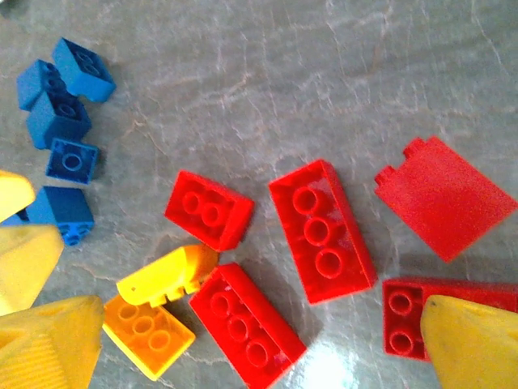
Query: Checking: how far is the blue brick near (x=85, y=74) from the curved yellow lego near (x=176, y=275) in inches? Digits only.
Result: 7.0
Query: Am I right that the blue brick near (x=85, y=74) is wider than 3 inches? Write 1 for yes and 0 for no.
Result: 0
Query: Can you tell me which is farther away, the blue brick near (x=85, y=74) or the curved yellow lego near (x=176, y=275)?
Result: blue brick
